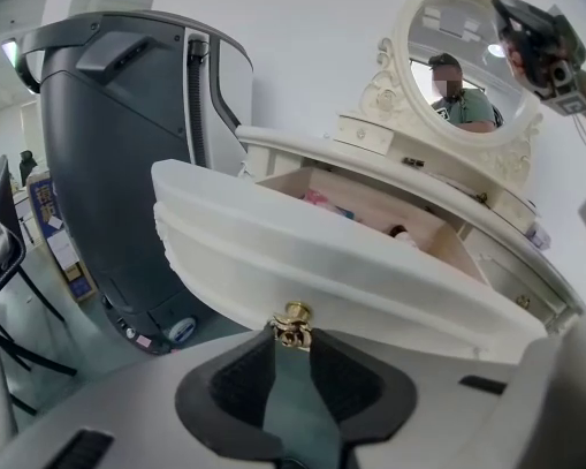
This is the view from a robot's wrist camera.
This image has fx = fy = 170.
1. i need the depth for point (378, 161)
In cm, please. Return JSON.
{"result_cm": 25.0}
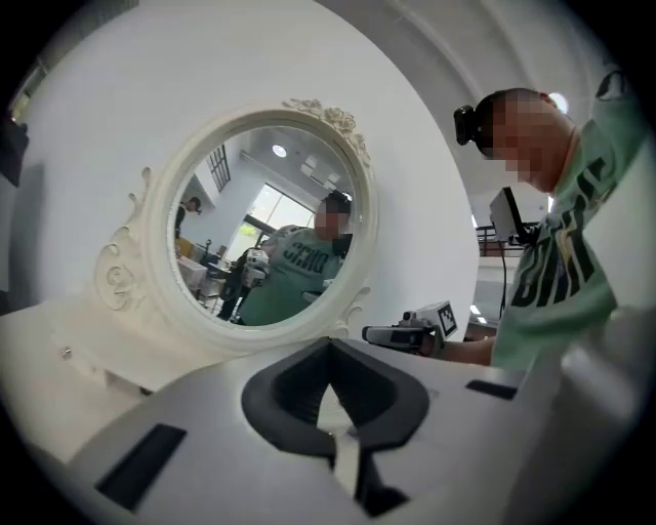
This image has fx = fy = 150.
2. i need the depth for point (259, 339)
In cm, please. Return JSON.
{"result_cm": 31.1}
